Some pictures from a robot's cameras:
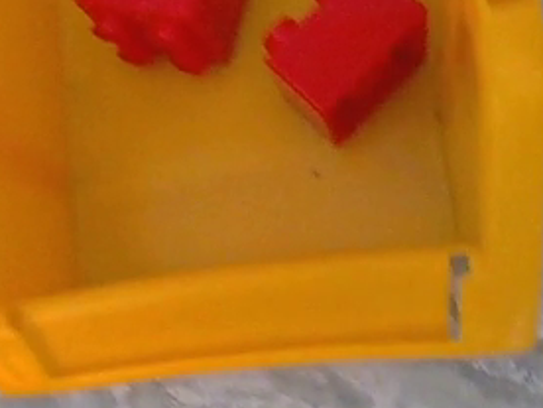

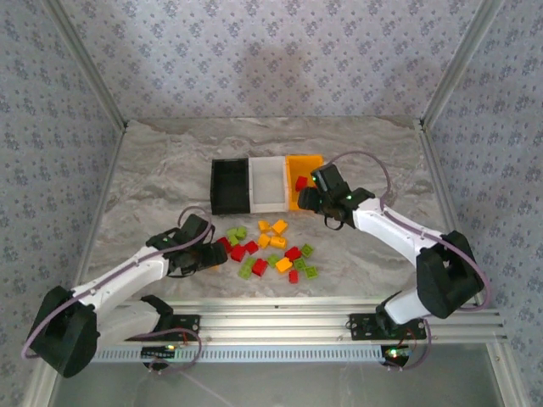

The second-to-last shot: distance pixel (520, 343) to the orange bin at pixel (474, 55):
6.3 cm.
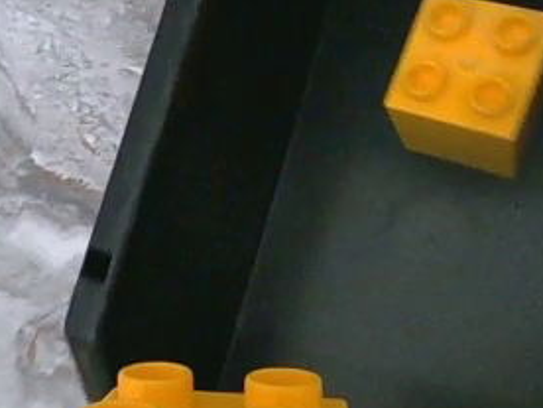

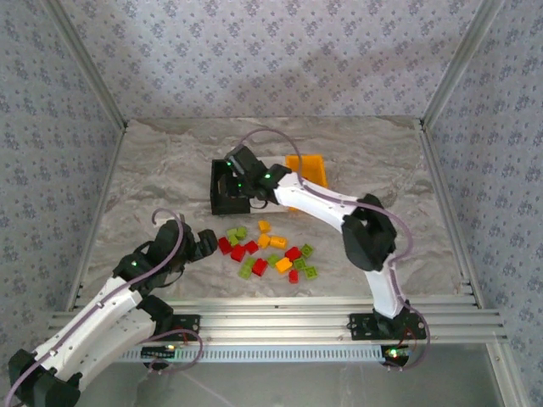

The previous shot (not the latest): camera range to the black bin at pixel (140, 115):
17.3 cm.
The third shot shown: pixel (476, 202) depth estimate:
22.2 cm.
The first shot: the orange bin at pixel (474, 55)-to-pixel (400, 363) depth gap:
6.7 cm.
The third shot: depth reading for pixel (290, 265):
23.4 cm.
